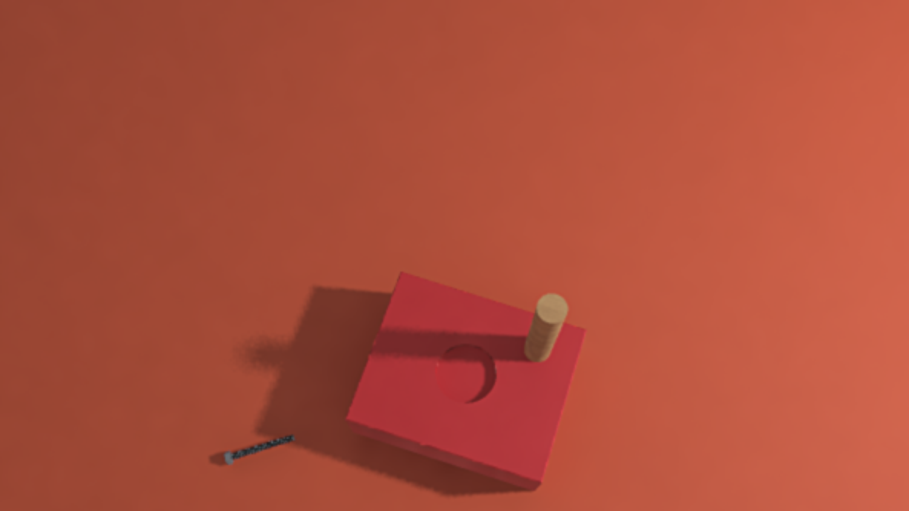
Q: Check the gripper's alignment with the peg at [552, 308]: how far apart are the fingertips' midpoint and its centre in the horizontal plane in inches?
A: 4 inches
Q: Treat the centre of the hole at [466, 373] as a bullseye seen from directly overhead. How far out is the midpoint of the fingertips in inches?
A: 3 inches
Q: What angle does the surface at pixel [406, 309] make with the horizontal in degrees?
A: 0 deg
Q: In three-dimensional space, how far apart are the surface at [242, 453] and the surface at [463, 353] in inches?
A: 4 inches
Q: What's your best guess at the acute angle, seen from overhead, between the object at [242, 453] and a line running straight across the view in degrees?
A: 18 deg
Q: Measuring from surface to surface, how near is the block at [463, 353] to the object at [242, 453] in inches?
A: 1 inch
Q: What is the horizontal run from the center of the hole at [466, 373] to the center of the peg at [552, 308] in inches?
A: 1 inch
